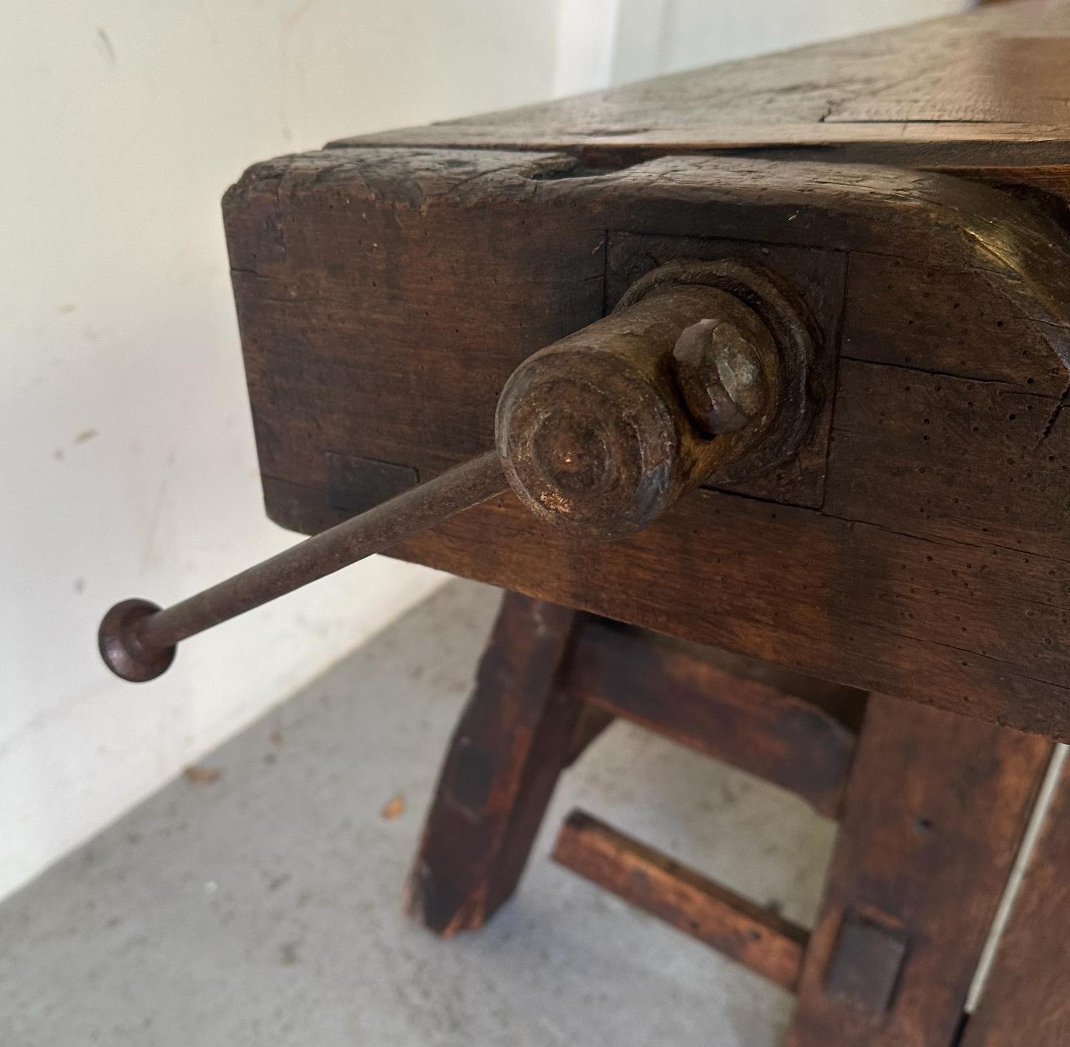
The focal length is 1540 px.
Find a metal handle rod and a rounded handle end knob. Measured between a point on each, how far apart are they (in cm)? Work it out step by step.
Metal handle rod: at (289, 570), depth ≈ 74.6 cm
Rounded handle end knob: at (130, 645), depth ≈ 82.0 cm
Gap in the image plane ≈ 10.5 cm
Depth gap = 82.0 - 74.6 = 7.4 cm
Total distance = √(gap in the image plane² + depth gap²) = √(10.5² + 7.4²) = 12.8 cm
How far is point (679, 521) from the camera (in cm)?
73.9
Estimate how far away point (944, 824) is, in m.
1.015
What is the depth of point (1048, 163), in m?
0.674
